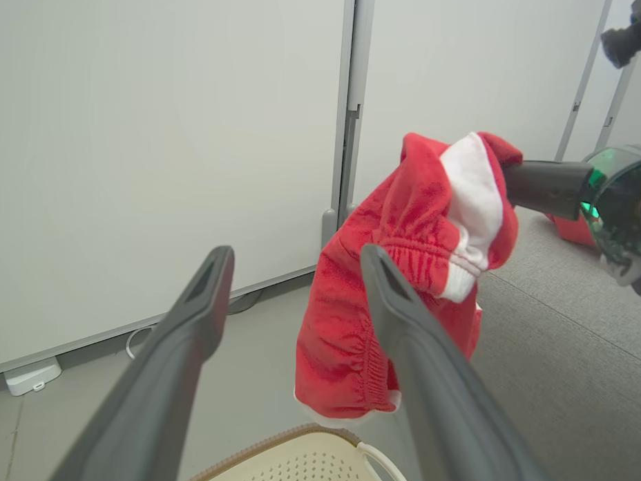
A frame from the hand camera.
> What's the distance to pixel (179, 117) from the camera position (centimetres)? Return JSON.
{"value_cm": 60.0}
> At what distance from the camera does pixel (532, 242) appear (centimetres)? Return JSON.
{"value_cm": 50.3}
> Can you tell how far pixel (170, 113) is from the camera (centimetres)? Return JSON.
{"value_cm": 59.1}
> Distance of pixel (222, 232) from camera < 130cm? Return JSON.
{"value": true}
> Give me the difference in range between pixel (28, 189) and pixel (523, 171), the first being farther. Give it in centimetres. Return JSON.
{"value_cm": 36.0}
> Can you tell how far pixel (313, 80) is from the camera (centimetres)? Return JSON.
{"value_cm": 71.7}
